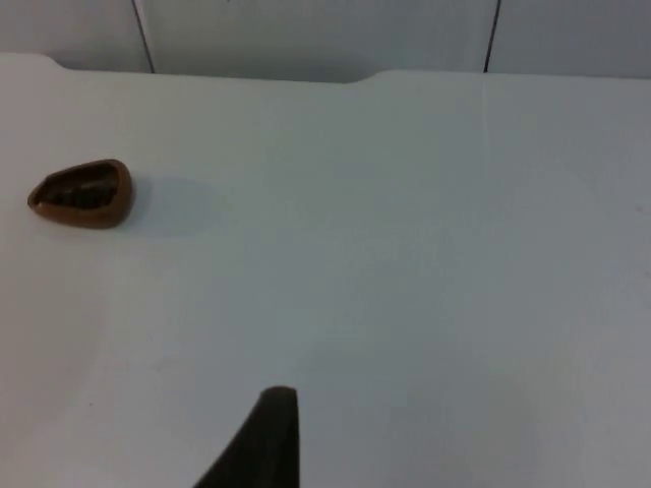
In real life, the small brown rounded-triangle cup is about 9.4 cm long.
